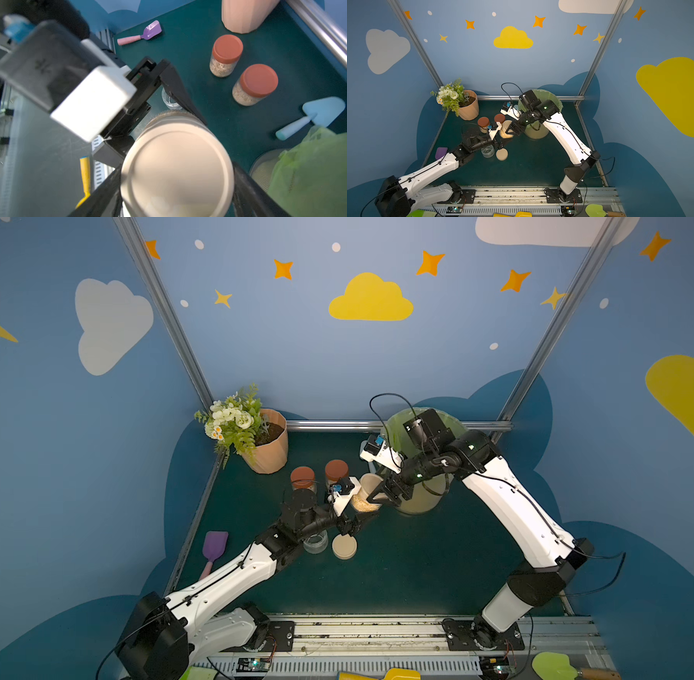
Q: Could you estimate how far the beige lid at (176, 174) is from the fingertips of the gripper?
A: 1.2 centimetres
